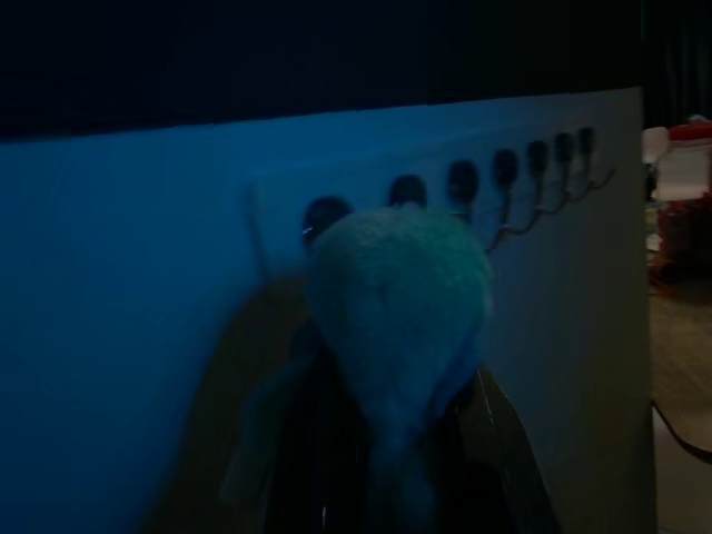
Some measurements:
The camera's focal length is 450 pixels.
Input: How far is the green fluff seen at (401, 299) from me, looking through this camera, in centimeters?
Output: 7.1 centimeters
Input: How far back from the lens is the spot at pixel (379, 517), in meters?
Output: 0.071 meters
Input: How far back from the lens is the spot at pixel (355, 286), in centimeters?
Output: 7.2 centimeters
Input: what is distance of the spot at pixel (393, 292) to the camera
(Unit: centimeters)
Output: 7.1 centimeters
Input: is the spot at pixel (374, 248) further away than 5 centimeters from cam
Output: Yes
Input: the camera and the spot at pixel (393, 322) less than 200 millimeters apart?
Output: Yes
